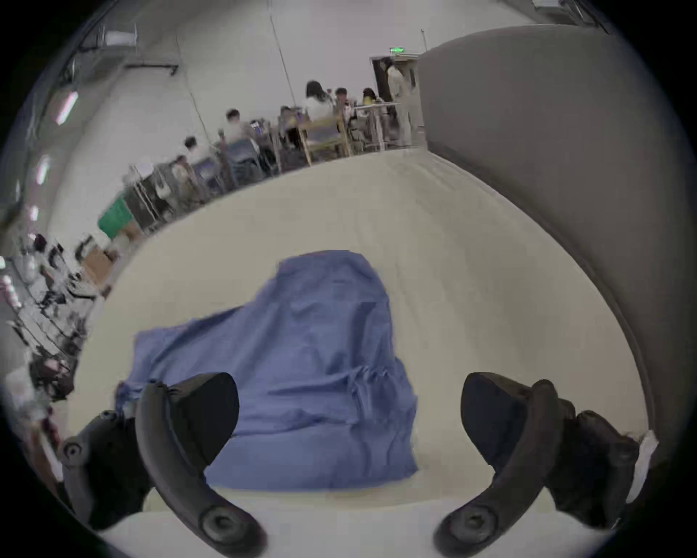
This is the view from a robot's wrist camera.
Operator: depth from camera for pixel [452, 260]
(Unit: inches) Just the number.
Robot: 13.4
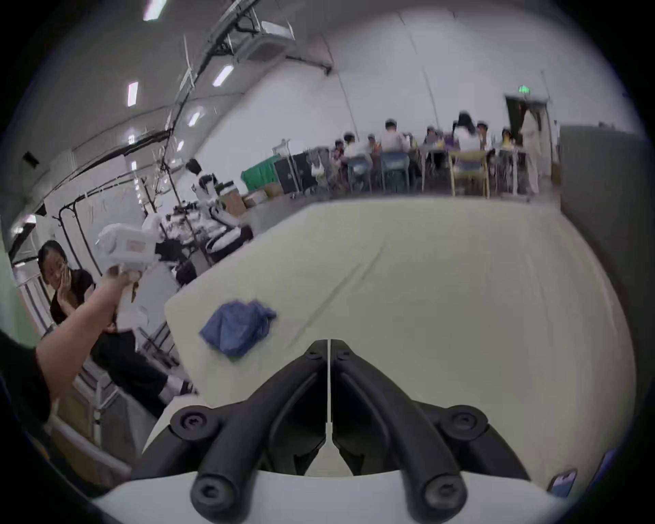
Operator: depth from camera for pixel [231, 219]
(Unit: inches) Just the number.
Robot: 101.8
